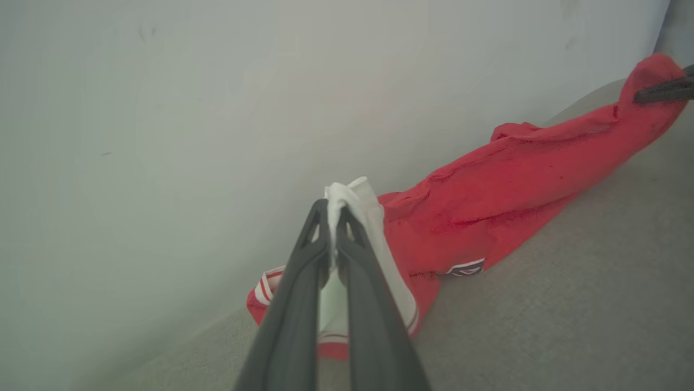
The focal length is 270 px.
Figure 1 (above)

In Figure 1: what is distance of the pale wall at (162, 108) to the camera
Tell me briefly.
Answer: 302 mm, roughly.
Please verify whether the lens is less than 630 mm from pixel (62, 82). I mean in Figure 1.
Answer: Yes
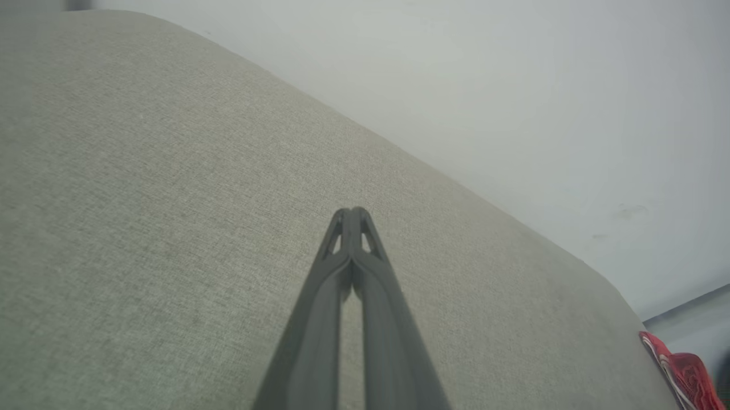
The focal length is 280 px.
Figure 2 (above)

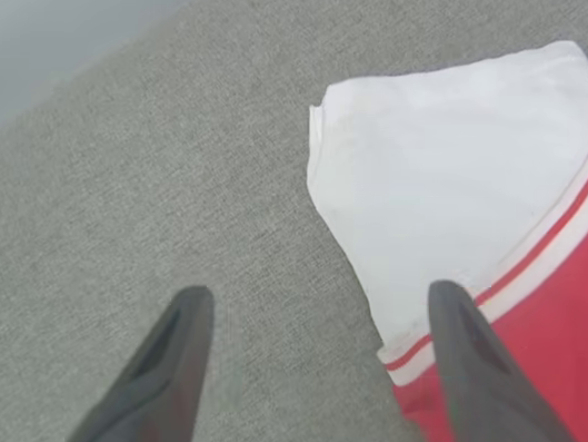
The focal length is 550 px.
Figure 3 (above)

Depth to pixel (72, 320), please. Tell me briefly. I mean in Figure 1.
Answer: Roughly 354 mm.
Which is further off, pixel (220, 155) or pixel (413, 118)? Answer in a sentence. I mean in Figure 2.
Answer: Pixel (413, 118) is more distant.
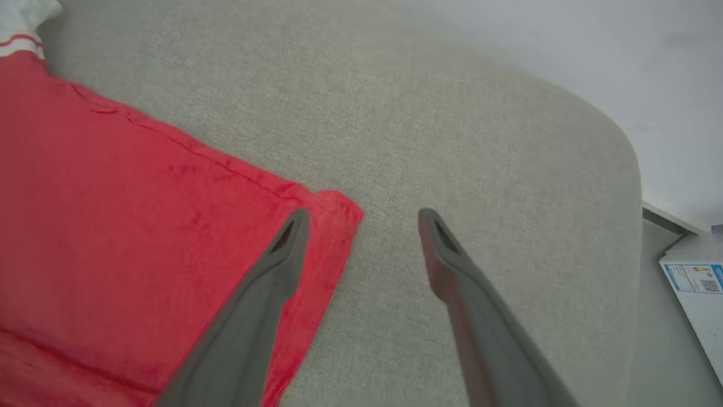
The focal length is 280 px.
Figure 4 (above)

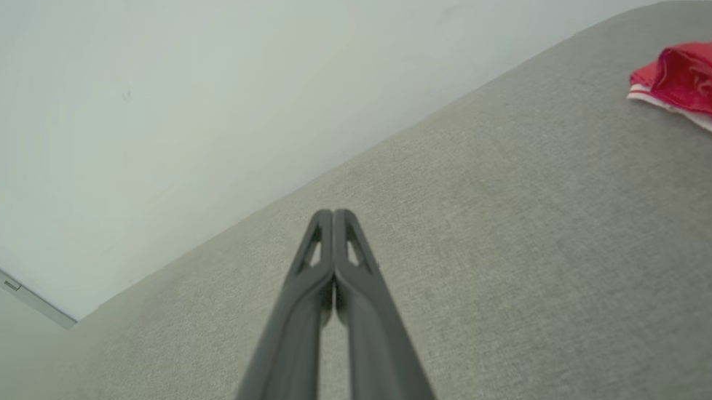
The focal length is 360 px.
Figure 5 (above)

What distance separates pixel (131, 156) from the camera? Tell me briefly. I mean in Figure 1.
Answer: About 313 mm.
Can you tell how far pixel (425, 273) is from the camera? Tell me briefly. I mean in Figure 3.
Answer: About 222 mm.
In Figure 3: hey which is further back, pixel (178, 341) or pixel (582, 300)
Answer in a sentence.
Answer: It's pixel (582, 300).
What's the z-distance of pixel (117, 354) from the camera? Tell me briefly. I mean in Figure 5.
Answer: 408 mm.
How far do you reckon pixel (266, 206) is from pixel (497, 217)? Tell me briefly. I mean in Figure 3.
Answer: 102 mm or so.
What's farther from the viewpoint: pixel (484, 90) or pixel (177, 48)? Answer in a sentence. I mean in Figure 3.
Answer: It would be pixel (177, 48).
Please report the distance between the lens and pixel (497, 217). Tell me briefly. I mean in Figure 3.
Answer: About 226 mm from the camera.
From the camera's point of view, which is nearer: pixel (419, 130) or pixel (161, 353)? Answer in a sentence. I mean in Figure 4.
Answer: Pixel (161, 353) is closest.
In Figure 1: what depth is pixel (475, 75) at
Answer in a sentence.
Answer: Pixel (475, 75) sits about 427 mm away.
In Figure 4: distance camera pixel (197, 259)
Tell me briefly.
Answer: 186 mm or so.
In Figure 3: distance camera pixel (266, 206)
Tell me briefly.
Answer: Somewhere near 250 mm.
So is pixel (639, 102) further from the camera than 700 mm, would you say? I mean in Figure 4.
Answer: No
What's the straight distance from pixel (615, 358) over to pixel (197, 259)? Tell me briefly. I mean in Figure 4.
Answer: About 346 mm, straight-line.
